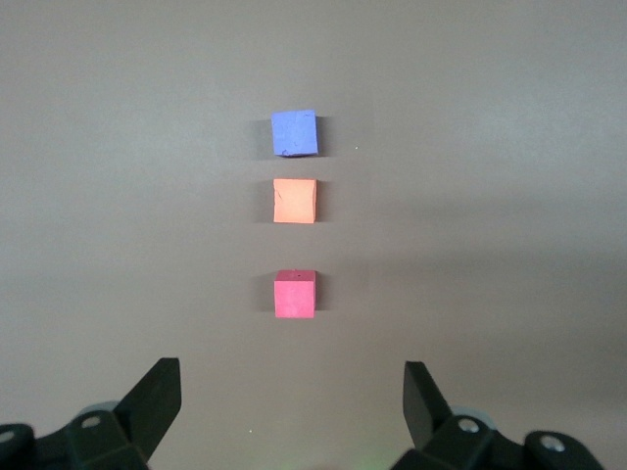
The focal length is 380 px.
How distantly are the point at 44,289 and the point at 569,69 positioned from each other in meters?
0.912

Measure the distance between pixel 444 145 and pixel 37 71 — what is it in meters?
0.636

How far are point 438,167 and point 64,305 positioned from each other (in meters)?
0.667

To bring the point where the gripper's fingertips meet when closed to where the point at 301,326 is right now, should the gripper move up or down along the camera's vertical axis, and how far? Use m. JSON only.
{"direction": "down", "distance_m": 0.086}

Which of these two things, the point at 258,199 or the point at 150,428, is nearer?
the point at 150,428

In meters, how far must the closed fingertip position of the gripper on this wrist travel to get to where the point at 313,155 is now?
0.469

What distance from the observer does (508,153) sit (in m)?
0.583

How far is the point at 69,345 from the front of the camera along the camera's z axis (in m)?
0.662

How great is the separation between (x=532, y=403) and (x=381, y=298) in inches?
13.03

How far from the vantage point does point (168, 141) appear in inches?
23.38

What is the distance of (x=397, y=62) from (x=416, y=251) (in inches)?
11.47

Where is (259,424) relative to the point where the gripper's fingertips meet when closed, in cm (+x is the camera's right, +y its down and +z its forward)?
(-9.3, 27.2, 51.6)

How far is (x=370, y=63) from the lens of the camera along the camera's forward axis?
565 mm

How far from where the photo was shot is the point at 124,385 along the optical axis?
26.52 inches

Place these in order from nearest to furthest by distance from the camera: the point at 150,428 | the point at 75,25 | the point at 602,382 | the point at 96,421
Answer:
the point at 96,421, the point at 150,428, the point at 75,25, the point at 602,382

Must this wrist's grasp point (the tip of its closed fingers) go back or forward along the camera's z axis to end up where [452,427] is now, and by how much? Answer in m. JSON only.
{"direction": "back", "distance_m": 0.058}

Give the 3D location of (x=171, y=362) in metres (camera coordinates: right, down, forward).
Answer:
(-0.054, 0.046, 0.141)

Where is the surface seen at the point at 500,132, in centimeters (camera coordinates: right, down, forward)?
(28.1, -16.3, 57.8)

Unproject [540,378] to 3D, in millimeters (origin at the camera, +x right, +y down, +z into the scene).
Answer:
(385, 240, 648)

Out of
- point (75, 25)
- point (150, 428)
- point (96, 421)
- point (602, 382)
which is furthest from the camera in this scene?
point (602, 382)

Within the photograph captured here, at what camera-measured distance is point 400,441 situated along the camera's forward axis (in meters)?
0.678

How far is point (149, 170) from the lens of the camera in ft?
1.978

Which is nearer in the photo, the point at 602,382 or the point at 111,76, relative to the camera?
the point at 111,76

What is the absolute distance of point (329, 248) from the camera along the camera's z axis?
2.027 ft

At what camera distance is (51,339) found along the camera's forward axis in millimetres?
661

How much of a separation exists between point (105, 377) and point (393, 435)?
0.525 meters

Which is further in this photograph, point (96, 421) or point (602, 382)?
point (602, 382)
